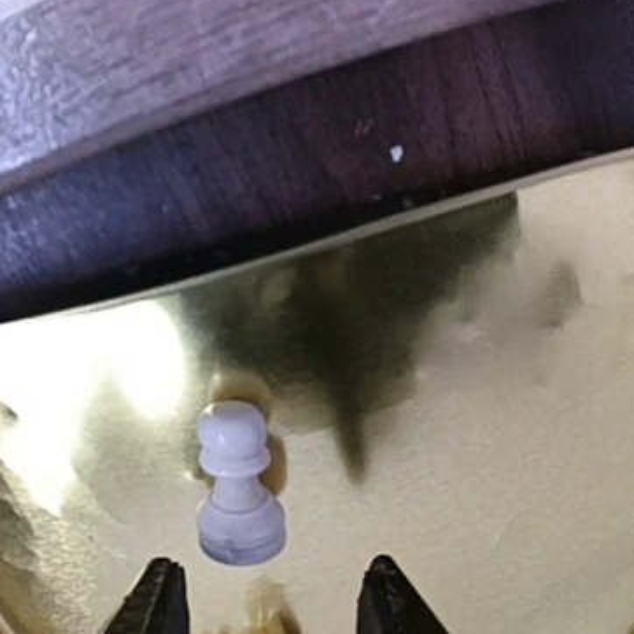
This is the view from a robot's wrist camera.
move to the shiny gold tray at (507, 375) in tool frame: 4.1 centimeters to the right, 3.0 centimeters up, 1.9 centimeters forward.
